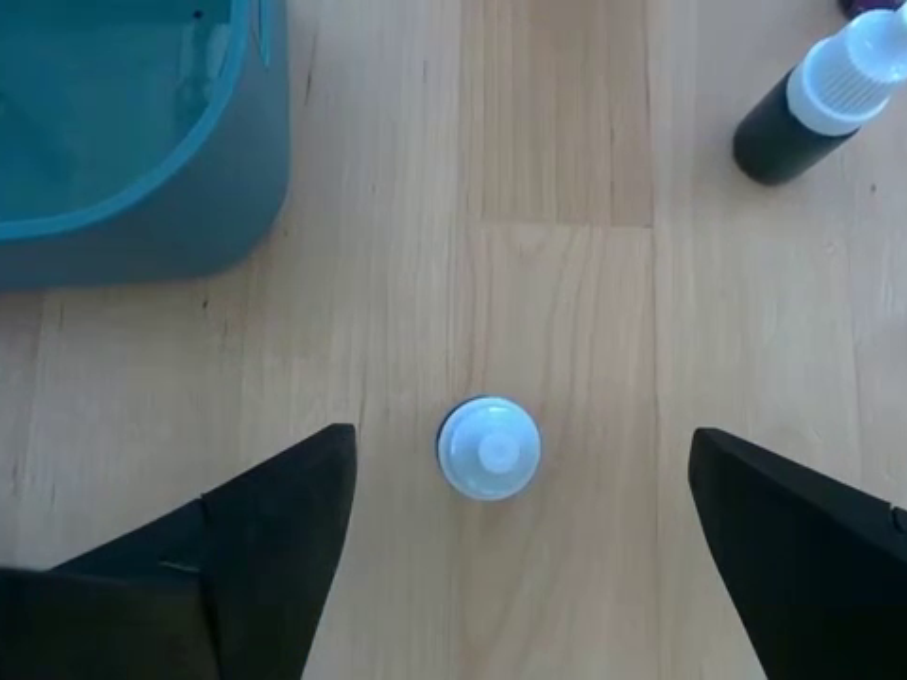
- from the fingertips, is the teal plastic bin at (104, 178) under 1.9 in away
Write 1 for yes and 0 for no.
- 0
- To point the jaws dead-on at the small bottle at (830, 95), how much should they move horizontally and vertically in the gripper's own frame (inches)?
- To center the small bottle at (830, 95) on the tool axis, the gripper moves 2.3 in to the right and 2.4 in up.
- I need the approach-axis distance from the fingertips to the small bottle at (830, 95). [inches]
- About 1.1 in along the axis.
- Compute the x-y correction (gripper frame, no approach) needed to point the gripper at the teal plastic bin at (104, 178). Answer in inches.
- You'd move 3.7 in to the left and 1.7 in up.
